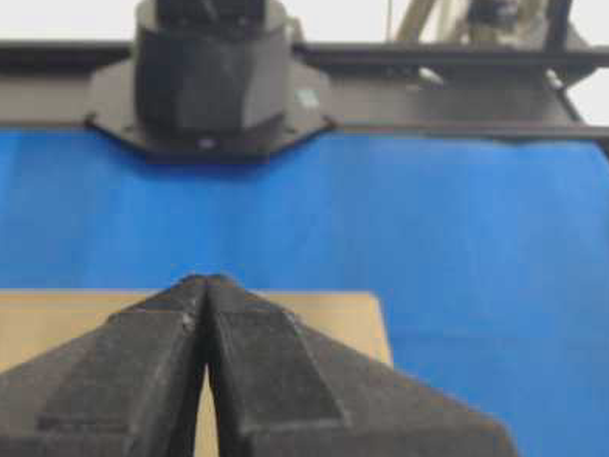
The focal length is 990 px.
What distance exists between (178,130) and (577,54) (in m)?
0.463

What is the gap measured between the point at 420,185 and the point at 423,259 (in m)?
0.116

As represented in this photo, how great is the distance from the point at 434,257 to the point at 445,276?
2.4 cm

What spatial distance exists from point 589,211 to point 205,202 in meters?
0.289

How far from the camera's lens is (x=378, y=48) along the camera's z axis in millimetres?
1024

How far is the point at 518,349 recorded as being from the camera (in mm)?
600

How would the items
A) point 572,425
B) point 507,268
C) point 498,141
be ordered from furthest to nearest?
point 498,141
point 507,268
point 572,425

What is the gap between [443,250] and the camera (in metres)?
0.697

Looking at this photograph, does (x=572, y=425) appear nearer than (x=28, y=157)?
Yes

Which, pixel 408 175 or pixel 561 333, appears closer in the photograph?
pixel 561 333

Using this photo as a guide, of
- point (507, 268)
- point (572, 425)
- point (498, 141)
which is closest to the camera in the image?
point (572, 425)

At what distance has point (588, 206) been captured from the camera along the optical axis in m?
0.768

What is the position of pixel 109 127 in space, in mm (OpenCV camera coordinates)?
(-163, -84, 818)

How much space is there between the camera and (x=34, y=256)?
0.662 meters

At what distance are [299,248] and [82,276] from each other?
151mm

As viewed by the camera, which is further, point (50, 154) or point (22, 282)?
point (50, 154)

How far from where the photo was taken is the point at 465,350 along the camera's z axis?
0.594 m

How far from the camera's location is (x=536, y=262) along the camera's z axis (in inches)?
27.13

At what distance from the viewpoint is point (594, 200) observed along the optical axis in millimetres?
777

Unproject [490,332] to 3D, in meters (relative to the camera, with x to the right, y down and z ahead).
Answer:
(0.114, 0.064, 0.614)

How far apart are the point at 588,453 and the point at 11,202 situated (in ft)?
1.448

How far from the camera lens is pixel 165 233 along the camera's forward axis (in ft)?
2.286

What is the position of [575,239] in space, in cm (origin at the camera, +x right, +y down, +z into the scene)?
(19.3, 0.8, 72.2)
